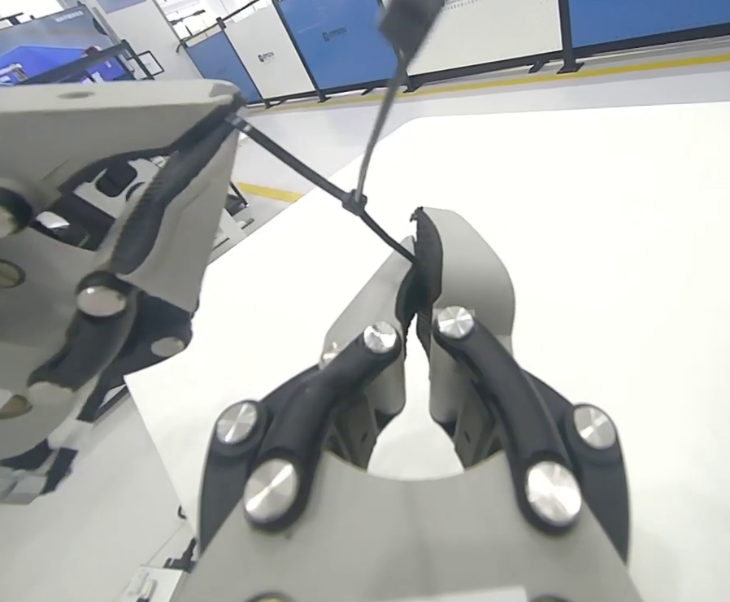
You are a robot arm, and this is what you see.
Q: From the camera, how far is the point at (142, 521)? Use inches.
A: 49.9 inches
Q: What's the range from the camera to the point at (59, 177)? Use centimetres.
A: 8.7 centimetres
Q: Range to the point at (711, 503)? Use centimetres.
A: 15.4 centimetres
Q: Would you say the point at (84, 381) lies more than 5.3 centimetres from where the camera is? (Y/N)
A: Y
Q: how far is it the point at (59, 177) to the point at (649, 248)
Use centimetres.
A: 32.5 centimetres
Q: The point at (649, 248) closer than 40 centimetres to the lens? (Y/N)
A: Y
